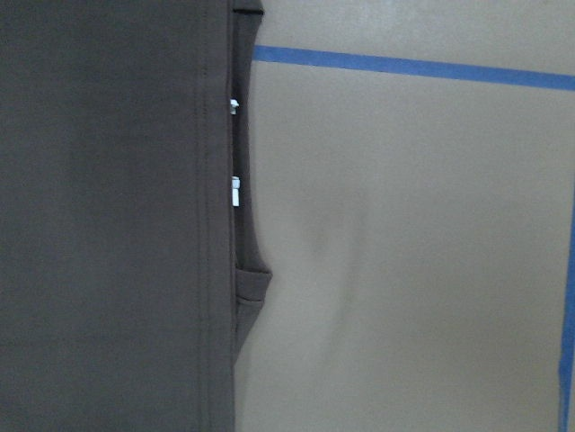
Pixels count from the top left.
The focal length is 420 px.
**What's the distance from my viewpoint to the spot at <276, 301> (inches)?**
The depth is 10.6 inches.

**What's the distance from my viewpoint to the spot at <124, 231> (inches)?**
The depth is 10.3 inches.

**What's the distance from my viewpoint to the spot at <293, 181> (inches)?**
The depth is 10.6 inches.

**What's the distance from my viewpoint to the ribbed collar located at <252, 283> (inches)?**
The depth is 10.4 inches.

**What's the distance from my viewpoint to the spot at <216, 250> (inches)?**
The depth is 10.4 inches.

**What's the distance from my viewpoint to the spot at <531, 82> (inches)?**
The depth is 10.8 inches.

